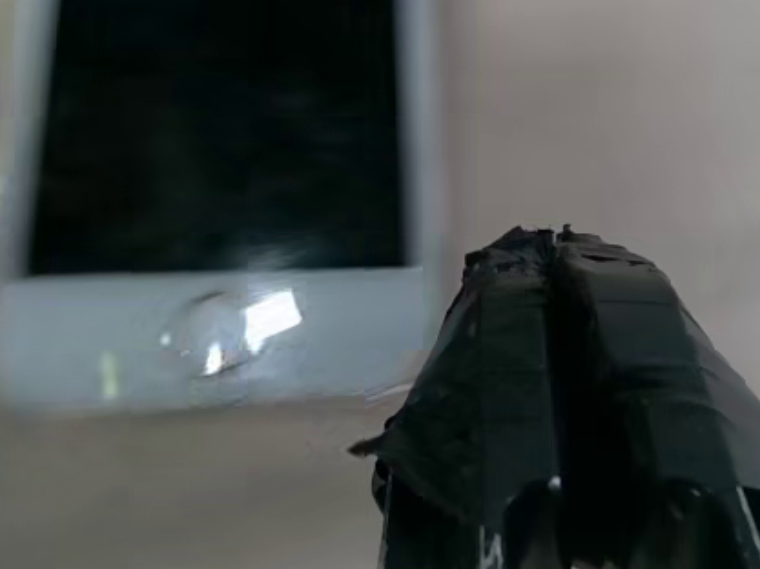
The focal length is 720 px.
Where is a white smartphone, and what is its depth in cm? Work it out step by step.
Location: (219, 232)
Edge pixels: (13, 89), (434, 89)
Apparent size = 434 − 13 = 421 px
Physical size ≈ 6.2 cm
Distance from the camera = focal length × physical size ÷ apparent size = 720 × 6.2 ÷ 421 = 10.6 cm
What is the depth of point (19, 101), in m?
0.102
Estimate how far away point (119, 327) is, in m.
0.098
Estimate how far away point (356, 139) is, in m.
0.110
